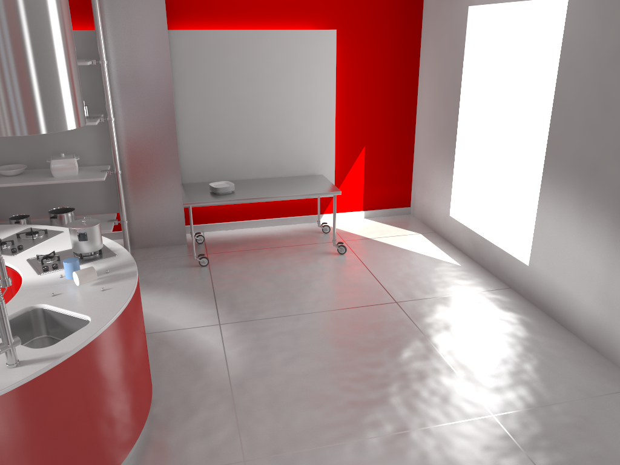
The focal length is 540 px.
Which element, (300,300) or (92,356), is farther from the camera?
(300,300)

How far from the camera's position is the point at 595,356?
12.5 feet

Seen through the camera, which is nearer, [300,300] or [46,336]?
[46,336]

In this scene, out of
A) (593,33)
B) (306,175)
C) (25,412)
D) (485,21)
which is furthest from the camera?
(306,175)

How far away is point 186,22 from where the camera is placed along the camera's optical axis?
5.48 metres

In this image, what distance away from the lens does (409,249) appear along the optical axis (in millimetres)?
5716

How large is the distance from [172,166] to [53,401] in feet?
11.8

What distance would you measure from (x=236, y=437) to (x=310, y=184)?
3085 mm

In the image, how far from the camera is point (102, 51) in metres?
4.81

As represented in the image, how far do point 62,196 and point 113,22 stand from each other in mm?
1799

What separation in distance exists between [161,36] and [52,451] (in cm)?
400

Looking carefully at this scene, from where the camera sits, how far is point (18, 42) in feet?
9.06

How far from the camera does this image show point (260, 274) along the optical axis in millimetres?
5142

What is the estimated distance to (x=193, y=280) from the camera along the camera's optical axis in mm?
5023

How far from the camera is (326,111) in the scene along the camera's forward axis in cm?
583

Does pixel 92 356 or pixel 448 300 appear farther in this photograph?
pixel 448 300

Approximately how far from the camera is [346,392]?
3.45 meters

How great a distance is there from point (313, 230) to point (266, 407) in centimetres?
319

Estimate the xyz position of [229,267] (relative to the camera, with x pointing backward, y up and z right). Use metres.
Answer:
(-5.29, -0.35, -0.80)

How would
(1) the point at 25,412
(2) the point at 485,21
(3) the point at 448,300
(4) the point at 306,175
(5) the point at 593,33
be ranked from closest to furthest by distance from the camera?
(1) the point at 25,412 < (5) the point at 593,33 < (3) the point at 448,300 < (2) the point at 485,21 < (4) the point at 306,175

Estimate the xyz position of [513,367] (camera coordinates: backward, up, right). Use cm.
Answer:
(-370, -93, 140)

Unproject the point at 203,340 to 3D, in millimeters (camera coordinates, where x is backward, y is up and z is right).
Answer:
(-4037, -813, -799)

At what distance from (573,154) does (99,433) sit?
358cm
